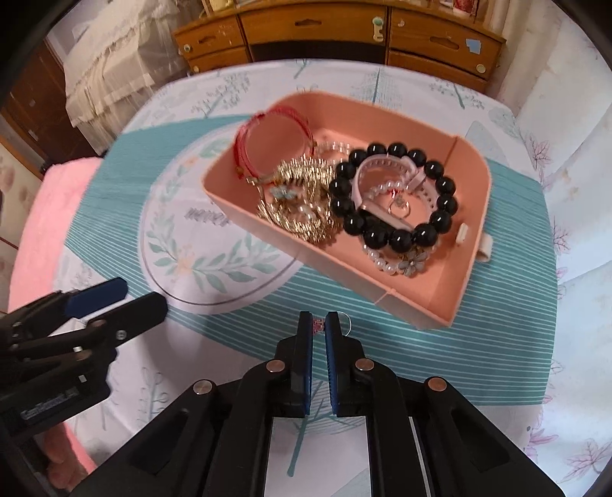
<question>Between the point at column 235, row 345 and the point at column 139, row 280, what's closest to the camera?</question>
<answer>the point at column 235, row 345</answer>
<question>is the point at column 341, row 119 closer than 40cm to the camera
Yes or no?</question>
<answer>yes</answer>
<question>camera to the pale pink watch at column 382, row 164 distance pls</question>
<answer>17.8cm</answer>
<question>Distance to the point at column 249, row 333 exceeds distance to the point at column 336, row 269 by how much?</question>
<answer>3.1cm</answer>
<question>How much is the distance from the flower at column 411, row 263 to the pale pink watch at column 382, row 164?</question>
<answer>8.5cm</answer>
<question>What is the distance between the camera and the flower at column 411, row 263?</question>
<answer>16.2cm</answer>
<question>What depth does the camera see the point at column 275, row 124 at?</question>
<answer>18.6cm</answer>
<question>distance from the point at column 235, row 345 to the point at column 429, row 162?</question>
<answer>21.3cm</answer>
